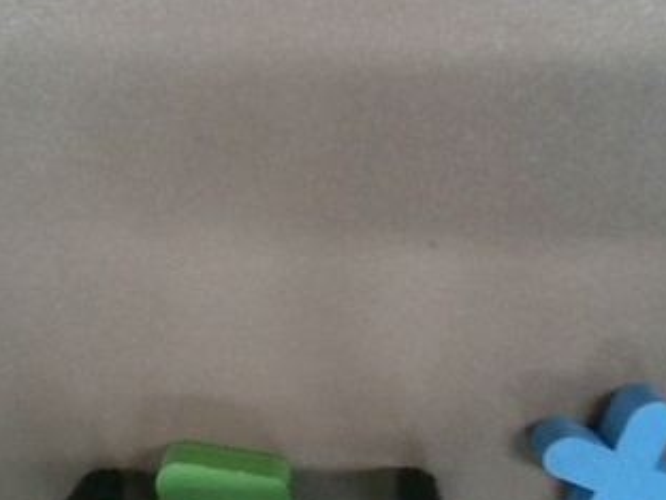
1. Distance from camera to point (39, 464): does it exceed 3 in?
Yes
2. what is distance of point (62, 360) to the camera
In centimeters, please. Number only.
14.6
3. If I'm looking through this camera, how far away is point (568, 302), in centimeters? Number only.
14.8
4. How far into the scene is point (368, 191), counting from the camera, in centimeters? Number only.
14.1
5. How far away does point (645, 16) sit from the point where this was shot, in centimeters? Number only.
13.5
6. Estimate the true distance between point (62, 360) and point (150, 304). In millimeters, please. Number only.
19
